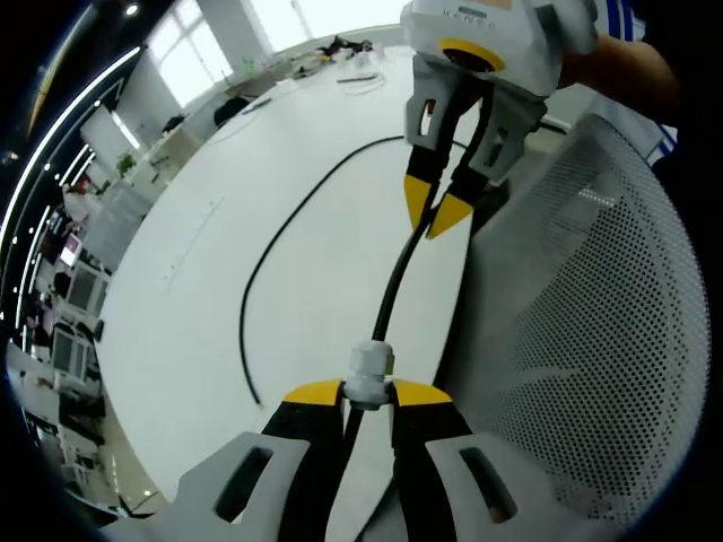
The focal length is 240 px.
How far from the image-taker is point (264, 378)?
278 mm

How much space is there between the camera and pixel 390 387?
0.340 feet

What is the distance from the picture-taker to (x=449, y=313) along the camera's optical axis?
0.880 ft

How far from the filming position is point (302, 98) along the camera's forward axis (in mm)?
756

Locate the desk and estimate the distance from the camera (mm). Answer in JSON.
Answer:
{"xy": [216, 215], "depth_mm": 485}

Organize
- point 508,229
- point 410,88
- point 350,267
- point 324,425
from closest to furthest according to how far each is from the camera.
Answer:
1. point 324,425
2. point 508,229
3. point 350,267
4. point 410,88

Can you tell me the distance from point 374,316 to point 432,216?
15.5cm

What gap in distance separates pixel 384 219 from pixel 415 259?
0.274 ft

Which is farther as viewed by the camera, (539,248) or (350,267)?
(350,267)

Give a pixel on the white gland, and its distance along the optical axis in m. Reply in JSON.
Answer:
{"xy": [368, 369], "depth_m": 0.102}

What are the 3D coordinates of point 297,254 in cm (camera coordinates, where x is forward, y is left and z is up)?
(36.1, 10.6, 2.9)

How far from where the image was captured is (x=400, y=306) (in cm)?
28.7

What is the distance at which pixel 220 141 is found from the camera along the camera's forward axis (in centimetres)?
77.5

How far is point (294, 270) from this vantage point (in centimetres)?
34.9

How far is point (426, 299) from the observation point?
283 mm

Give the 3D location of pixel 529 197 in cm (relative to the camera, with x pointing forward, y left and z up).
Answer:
(18.3, -15.8, 7.4)

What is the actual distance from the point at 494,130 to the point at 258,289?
36.0 centimetres

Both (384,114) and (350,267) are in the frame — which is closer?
(350,267)

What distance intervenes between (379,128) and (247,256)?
410 mm
